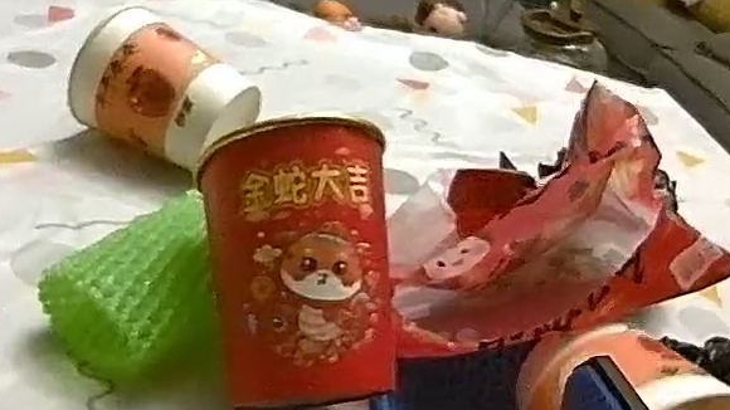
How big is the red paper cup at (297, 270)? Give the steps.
Real span ≈ 8.5 cm
Opposite edges: (288, 120), (306, 405)
Apparent span = √((306 − 288)² + (405 − 120)²) = 286 px
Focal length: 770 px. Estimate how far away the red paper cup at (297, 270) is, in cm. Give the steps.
Distance = focal length × real span / apparent span = 770 × 8.5 / 286 = 22.9 cm
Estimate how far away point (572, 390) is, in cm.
10.5
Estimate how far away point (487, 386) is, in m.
0.27
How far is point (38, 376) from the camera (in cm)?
24.7
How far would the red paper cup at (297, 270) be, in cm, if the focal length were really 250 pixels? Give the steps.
Distance = focal length × real span / apparent span = 250 × 8.5 / 286 = 7.4 cm
